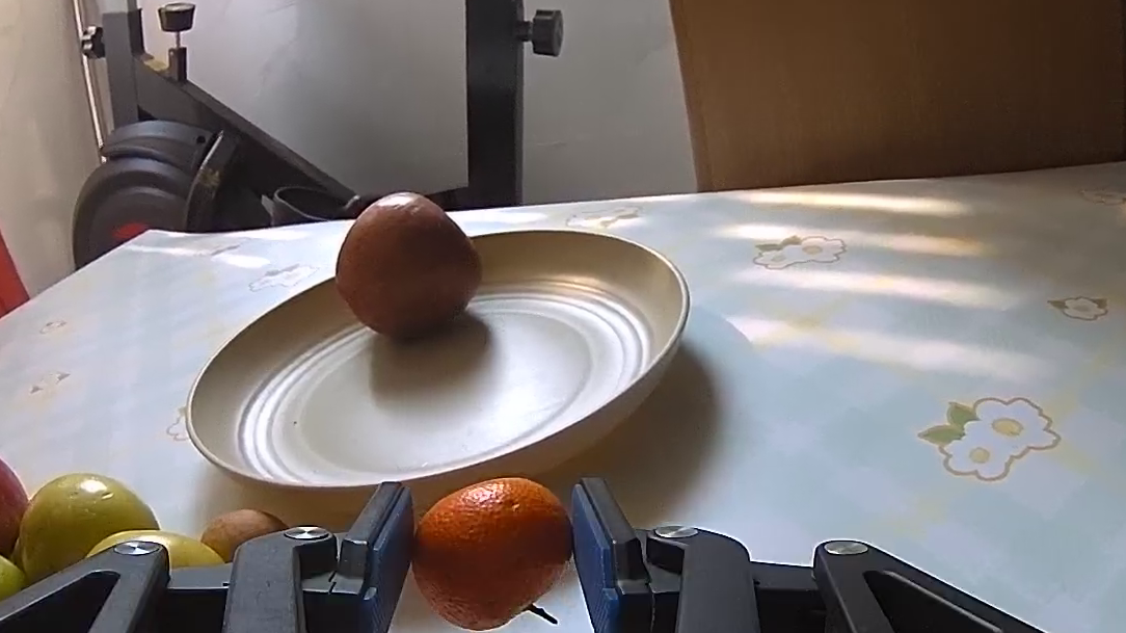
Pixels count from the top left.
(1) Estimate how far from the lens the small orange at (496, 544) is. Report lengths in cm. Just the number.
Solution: 13.2
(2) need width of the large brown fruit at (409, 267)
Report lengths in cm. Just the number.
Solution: 6.0
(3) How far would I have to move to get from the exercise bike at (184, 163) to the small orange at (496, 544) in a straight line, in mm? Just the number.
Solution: 1025
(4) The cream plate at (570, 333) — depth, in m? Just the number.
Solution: 0.311
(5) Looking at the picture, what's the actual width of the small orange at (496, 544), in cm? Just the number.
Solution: 3.1
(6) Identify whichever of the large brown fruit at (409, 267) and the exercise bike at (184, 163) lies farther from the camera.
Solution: exercise bike
